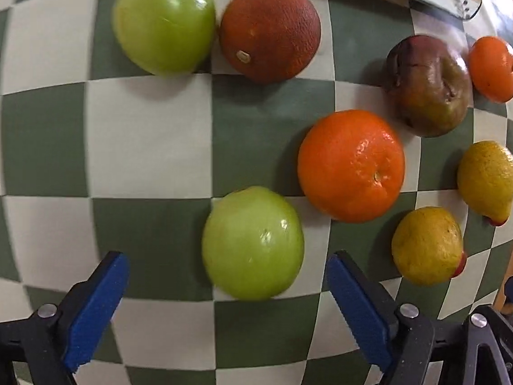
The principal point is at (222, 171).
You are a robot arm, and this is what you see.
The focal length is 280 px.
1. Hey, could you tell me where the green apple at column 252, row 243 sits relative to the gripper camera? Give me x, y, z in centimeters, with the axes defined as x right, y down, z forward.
[1.2, 3.2, 12.8]
